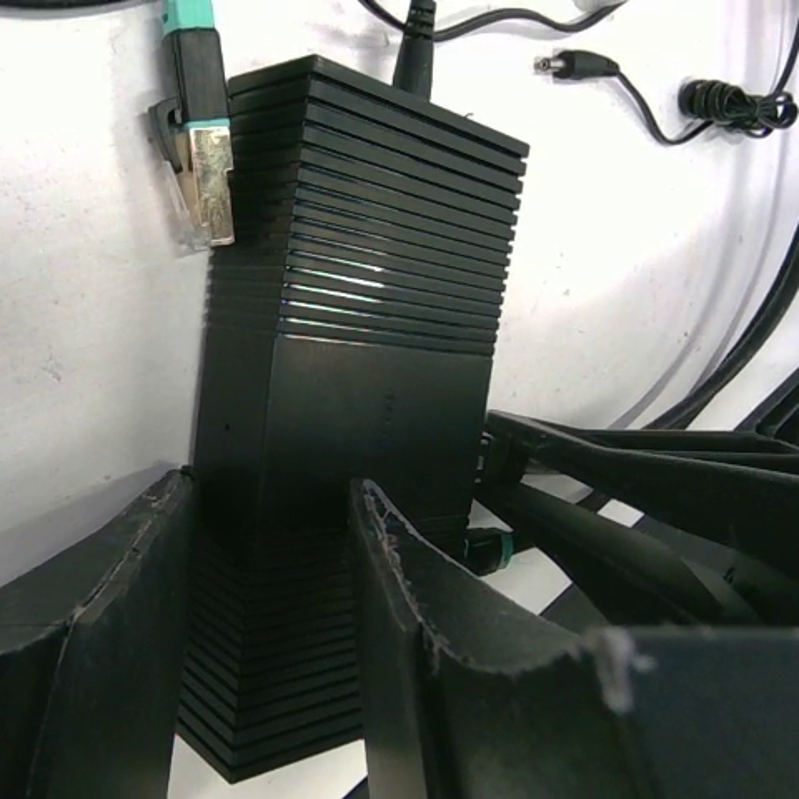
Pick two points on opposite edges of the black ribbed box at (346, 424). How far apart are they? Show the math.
True span ≈ 14.0 cm
Opposite edges: (312, 753), (382, 84)
Apparent span = sqrt((382 - 312)^2 + (753 - 84)^2) = 673 px
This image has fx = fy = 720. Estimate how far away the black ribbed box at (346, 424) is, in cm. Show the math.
Depth = focal length * true span / apparent span = 720 * 14.0 / 673 = 15.0 cm
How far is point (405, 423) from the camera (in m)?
0.16
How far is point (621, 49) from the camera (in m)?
0.24
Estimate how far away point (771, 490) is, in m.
0.14
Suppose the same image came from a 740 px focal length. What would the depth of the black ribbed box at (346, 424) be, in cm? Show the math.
Depth = focal length * true span / apparent span = 740 * 14.0 / 673 = 15.4 cm
